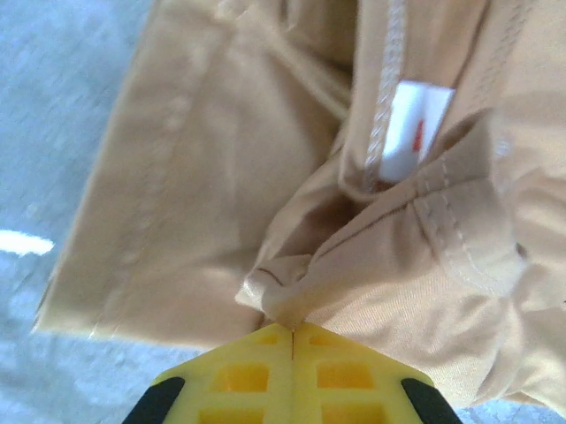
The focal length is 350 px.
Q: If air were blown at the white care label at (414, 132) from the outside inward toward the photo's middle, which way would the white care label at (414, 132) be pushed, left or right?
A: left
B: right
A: A
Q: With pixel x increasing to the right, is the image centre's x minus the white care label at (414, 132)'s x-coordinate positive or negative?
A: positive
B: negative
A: B
